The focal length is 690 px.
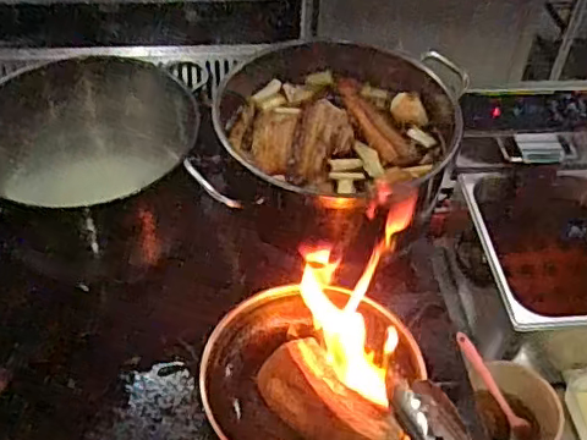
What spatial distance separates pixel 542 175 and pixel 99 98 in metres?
0.726

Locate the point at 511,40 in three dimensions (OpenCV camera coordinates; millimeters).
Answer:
(635, -521, 1981)

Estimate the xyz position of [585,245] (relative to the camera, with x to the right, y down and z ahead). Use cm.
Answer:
(48.6, 4.2, 113.2)

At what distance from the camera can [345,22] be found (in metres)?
1.889

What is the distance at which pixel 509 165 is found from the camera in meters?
1.139

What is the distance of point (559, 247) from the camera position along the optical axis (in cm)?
114.8

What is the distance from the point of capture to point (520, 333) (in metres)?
0.976

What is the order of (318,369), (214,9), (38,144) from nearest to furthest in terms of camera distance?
(318,369), (38,144), (214,9)

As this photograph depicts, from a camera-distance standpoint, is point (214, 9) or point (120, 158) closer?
point (120, 158)

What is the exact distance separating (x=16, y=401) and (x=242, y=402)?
0.822ft

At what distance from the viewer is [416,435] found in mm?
603

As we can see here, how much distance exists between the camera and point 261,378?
778 mm

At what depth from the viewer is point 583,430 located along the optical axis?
3.146ft

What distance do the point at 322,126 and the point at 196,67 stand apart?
0.232 meters

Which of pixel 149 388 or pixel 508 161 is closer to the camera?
pixel 149 388

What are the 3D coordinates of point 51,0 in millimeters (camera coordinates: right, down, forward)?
(-650, -591, 1863)

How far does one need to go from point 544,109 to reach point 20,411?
2.966 feet

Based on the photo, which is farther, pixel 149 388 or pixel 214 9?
pixel 214 9

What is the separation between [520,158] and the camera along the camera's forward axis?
1123 mm

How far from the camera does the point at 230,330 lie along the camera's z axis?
79.3cm

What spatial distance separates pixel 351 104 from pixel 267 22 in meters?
1.017

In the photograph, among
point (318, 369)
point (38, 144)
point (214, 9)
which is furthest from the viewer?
point (214, 9)

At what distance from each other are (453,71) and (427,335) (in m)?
0.364
